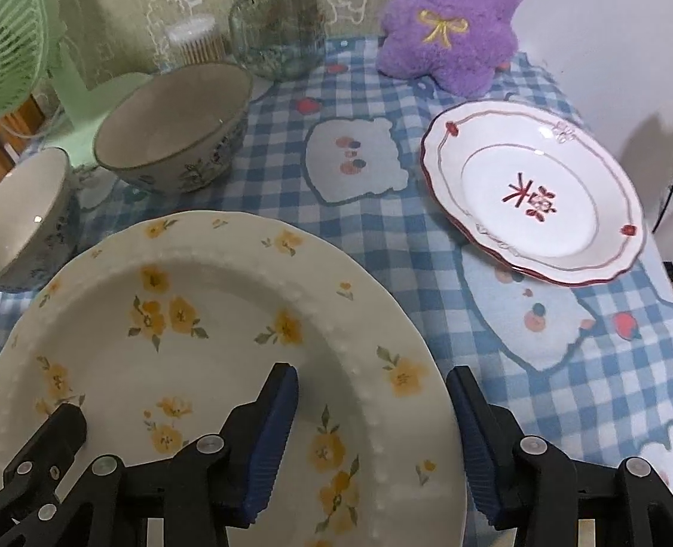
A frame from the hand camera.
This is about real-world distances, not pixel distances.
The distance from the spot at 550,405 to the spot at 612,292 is 10.2 centimeters.
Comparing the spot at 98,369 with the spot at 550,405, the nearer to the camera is the spot at 98,369.
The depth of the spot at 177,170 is 21.2 centimeters.
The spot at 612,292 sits 20.7 centimeters from the camera.
